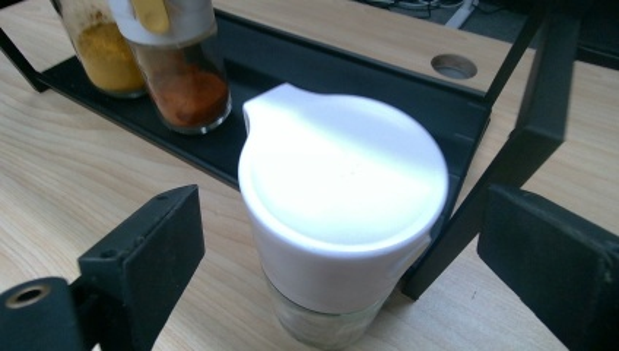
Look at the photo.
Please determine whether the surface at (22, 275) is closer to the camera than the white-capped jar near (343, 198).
No.
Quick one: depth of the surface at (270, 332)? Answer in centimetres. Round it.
18
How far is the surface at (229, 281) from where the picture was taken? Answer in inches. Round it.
8
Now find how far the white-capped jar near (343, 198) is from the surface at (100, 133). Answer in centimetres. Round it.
28
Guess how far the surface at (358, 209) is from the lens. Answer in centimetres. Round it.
8
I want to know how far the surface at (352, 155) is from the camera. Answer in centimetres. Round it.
9
